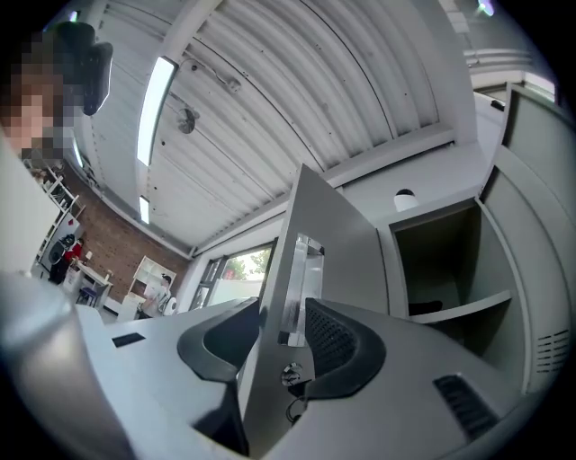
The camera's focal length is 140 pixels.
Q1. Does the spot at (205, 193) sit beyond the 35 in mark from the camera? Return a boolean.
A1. true

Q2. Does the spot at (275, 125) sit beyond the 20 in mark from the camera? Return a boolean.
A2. true

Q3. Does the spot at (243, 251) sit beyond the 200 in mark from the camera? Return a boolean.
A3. false

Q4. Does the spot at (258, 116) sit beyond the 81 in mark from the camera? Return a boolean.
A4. false

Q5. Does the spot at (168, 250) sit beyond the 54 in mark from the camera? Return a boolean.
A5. true

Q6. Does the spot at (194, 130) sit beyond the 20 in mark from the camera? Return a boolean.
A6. true

